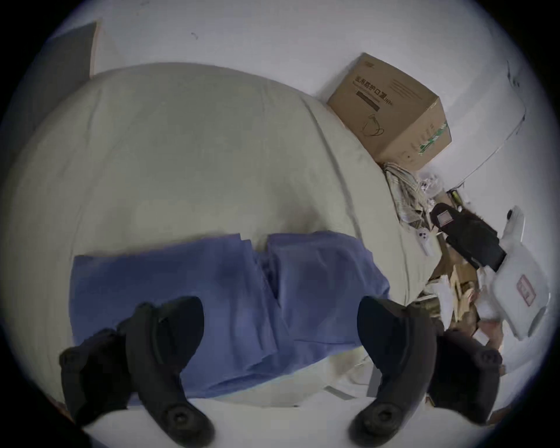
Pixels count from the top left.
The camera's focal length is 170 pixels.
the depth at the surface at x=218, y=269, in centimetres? 16.3
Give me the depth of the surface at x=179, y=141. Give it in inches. 9.0
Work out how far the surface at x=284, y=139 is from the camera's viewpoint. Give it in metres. 0.371
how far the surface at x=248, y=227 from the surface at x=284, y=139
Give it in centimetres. 26.9
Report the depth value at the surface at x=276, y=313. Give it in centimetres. 16.5
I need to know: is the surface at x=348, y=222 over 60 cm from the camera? No
